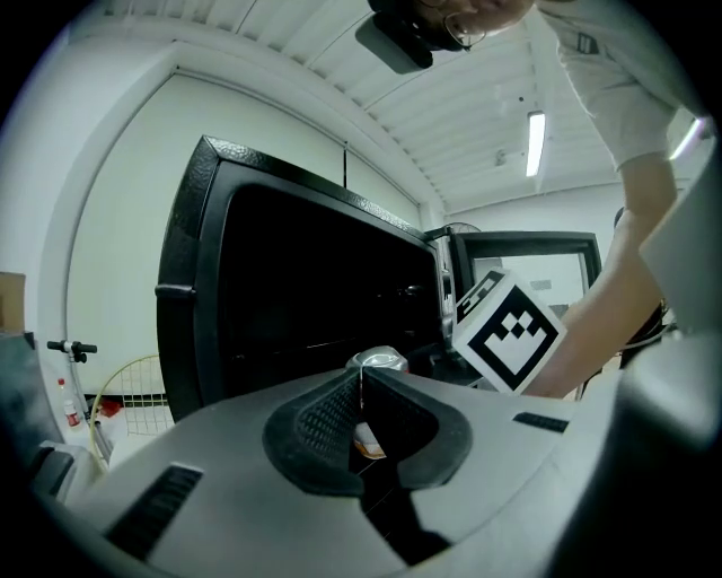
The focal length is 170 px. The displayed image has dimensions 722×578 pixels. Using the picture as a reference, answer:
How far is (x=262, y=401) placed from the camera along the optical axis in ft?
0.206

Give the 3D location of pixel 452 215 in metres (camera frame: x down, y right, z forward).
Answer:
(-1.509, 1.895, 3.119)

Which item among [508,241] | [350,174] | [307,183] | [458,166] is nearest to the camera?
[307,183]

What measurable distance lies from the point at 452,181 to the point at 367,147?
1.751 meters

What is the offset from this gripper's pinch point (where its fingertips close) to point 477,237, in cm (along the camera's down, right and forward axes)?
(-14.4, 20.2, 15.6)

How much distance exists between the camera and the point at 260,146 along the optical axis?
2.822ft

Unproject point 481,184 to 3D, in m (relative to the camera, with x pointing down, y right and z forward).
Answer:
(-1.835, 2.123, 2.378)

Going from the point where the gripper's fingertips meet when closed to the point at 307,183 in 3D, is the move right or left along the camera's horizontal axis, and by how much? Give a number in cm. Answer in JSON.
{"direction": "left", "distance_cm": 5.4}

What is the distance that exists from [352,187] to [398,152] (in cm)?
98.4

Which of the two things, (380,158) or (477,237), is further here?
(380,158)

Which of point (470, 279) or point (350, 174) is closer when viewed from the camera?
point (470, 279)

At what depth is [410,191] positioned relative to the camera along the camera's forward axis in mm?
2354

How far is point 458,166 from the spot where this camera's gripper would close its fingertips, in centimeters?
307.7

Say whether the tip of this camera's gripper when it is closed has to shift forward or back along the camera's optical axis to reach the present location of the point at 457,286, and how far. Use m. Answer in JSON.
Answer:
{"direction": "forward", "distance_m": 0.168}

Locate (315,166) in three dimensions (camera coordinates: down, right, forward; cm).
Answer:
(-99.8, -37.7, 120.1)

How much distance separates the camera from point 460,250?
27.2 centimetres

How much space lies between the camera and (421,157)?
77.07 inches

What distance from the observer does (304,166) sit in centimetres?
112.5

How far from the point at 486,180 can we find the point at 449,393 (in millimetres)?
3574

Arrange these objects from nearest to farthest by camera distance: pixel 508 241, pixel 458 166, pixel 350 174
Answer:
pixel 508 241, pixel 350 174, pixel 458 166

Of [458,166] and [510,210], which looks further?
[510,210]

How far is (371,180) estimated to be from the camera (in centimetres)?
175.8

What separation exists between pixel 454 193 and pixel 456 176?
0.504 metres

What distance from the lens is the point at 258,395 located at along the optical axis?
67 mm

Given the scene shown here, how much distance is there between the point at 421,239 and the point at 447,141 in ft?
8.039

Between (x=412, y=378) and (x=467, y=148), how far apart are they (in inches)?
112.67

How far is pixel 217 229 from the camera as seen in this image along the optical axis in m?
0.086
